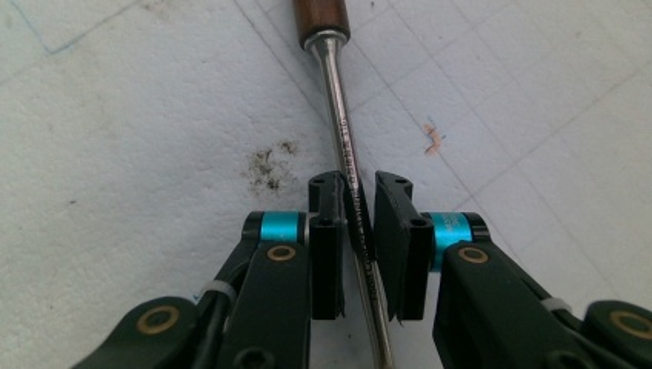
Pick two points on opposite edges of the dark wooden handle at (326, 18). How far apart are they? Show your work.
Actual size ≈ 1.6 cm
Edge pixels: (297, 23), (346, 15)
Apparent size = √((346 − 297)² + (23 − 15)²) = 50 px
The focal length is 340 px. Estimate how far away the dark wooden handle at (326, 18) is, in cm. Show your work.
Depth = focal length × actual size ÷ apparent size = 340 × 1.6 ÷ 50 = 10.9 cm
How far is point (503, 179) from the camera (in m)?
0.12
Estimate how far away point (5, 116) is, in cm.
11.5
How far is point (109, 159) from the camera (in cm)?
11.4
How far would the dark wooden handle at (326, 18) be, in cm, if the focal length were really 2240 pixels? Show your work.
Depth = focal length × actual size ÷ apparent size = 2240 × 1.6 ÷ 50 = 71.7 cm
